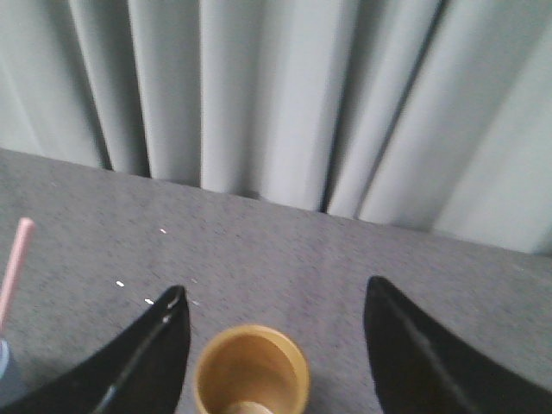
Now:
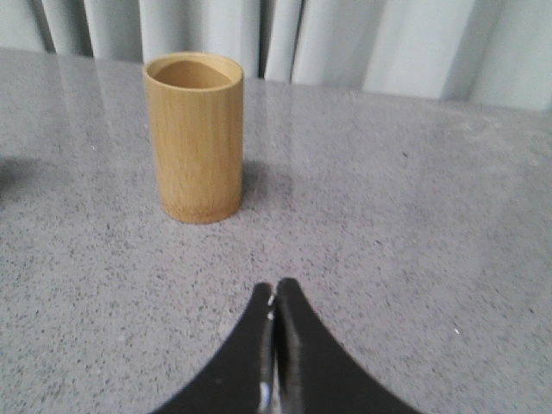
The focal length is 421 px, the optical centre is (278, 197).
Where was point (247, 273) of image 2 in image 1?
out of view
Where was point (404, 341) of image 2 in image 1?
out of view
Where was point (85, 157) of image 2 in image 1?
hidden
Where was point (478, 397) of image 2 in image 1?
out of view
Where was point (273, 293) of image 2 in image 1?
on the gripper
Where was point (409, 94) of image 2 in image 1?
[492, 242]
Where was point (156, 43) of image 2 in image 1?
[215, 172]
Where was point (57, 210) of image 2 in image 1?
out of view
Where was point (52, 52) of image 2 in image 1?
[109, 169]
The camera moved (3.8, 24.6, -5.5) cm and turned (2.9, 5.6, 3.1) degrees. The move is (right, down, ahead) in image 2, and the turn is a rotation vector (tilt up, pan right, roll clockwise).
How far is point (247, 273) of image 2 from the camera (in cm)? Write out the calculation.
In image 1: out of view, so can't triangulate
Depth ~ 34.1 cm
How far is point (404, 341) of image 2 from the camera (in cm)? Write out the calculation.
In image 1: out of view, so can't triangulate
Depth ~ 30.0 cm
